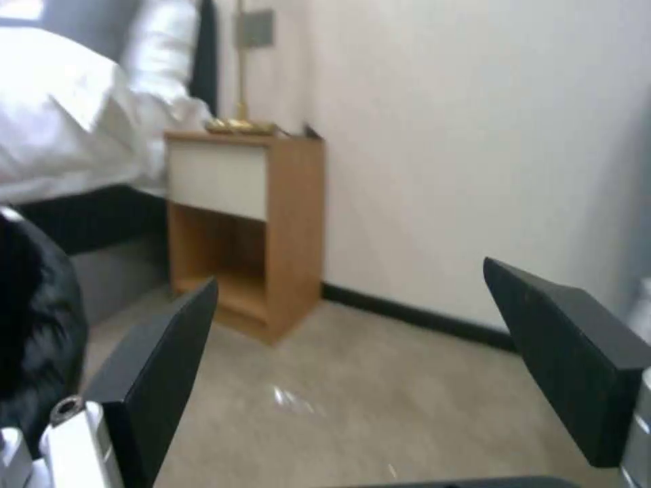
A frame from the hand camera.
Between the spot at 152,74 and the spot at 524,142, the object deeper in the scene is the spot at 152,74.
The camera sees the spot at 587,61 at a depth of 0.797 m.
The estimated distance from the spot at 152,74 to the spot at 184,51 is 0.134 m.
